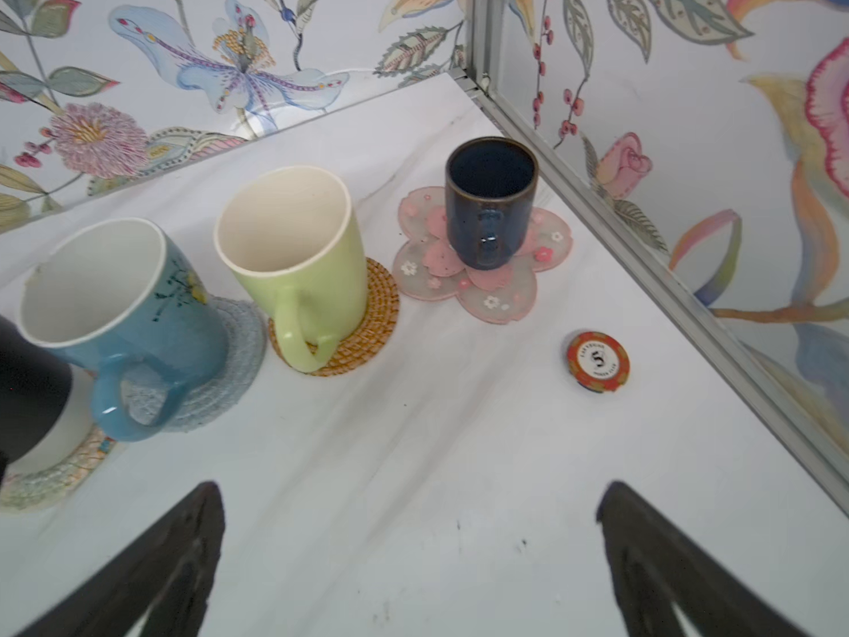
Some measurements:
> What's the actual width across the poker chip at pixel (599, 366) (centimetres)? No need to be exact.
~4 centimetres.
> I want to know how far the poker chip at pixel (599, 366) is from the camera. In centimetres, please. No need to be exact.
~26 centimetres.
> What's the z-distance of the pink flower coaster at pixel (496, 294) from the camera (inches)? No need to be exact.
~12 inches.
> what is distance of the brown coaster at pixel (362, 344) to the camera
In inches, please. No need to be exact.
~12 inches.
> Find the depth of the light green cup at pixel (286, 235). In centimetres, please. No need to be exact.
~27 centimetres.
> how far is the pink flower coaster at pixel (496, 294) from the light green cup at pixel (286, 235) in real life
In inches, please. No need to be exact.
~6 inches.
